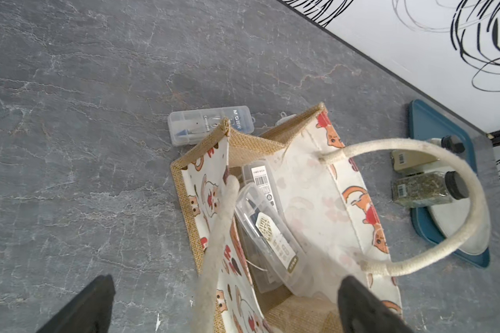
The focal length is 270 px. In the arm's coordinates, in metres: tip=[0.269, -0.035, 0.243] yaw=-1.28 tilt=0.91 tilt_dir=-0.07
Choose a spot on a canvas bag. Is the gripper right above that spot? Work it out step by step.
Canvas bag: at (329, 212)
Where the gripper would land: (137, 256)
Offset right in the image ≈ 0.198 m
Offset up in the image ≈ 0.045 m
Image right, in the arm's axes = (cos(yaw), sin(yaw)) = (cos(-1.28), sin(-1.28)) = (0.287, -0.958)
Image up, in the arm's axes = (-sin(yaw), cos(yaw)) = (0.958, 0.287)
Move = offset right × image right + offset up × image up = 0.198 × (0.287, -0.958) + 0.045 × (0.958, 0.287) = (0.100, -0.177) m
Target = tip + move = (0.269, -0.035) + (0.100, -0.177) = (0.369, -0.212) m
Distance to move = √(0.100² + (-0.177)²) = 0.203 m
Lined up (within 0.02 m)? 0.203 ≥ 0.02, so no
